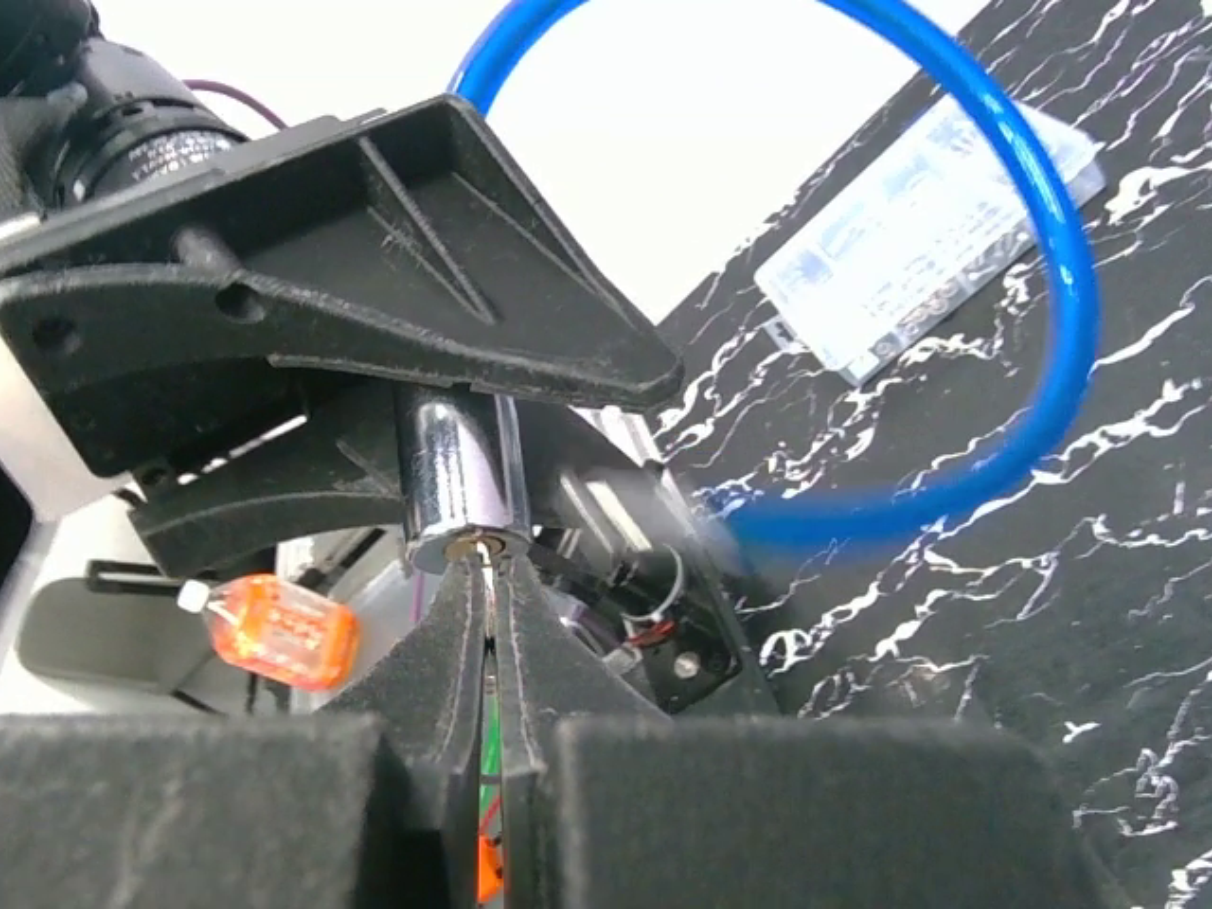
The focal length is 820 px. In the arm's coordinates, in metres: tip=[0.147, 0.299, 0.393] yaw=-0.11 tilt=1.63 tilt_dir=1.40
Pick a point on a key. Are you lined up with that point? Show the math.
Key: pixel (485, 569)
Going straight down, the gripper lands at: (494, 568)
Error right in the image ~ 0.008 m
Error up in the image ~ -0.009 m
Image right, in the arm's axes = (cos(yaw), sin(yaw)) = (cos(-0.11), sin(-0.11)) = (0.994, -0.110)
Image up, in the arm's axes = (-sin(yaw), cos(yaw)) = (0.110, 0.994)
Move = error right * image right + error up * image up = 0.008 * (0.994, -0.110) + (-0.009) * (0.110, 0.994) = (0.007, -0.010) m
New position = tip + move = (0.147, 0.299) + (0.007, -0.010) = (0.154, 0.289) m
Length of the move = sqrt(0.007**2 + (-0.010)**2) = 0.012 m
Lined up (within 0.02 m)? 0.012 < 0.02, so yes
